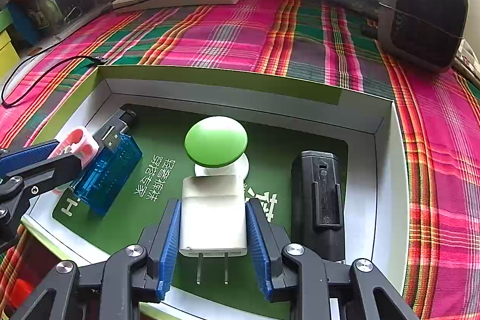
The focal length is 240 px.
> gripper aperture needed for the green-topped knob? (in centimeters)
3.4 cm
